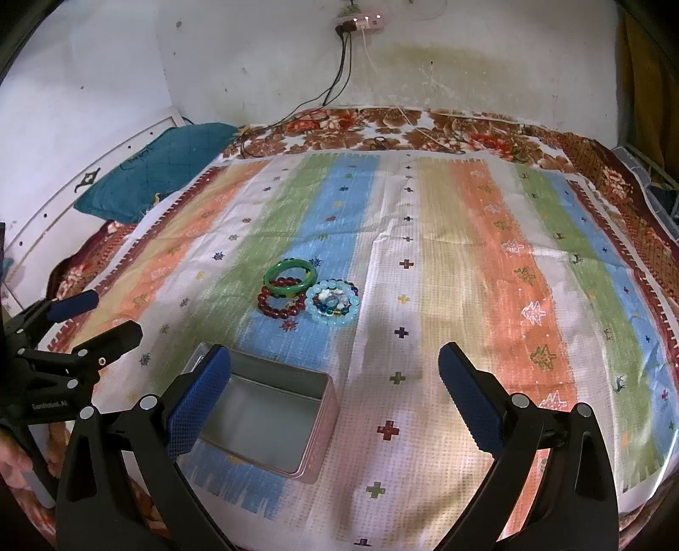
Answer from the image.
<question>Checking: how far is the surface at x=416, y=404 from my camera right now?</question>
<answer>22.4 cm from the camera.</answer>
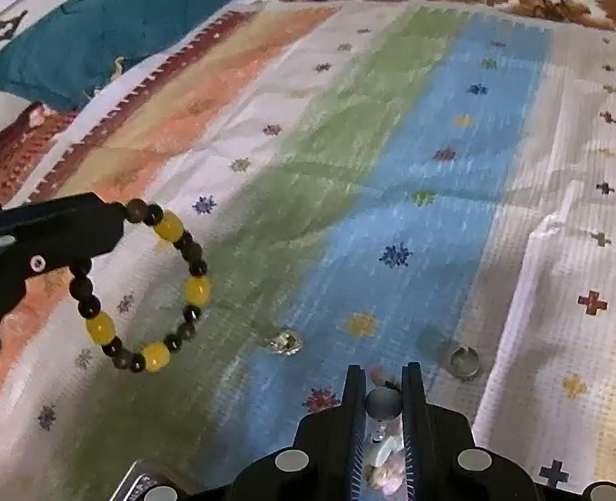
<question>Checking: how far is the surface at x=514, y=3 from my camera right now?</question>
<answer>53.7 cm from the camera.</answer>
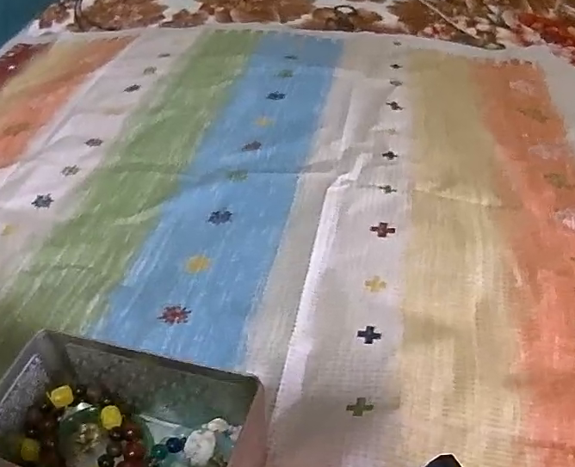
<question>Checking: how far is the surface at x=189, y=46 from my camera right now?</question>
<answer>77.0 cm from the camera.</answer>
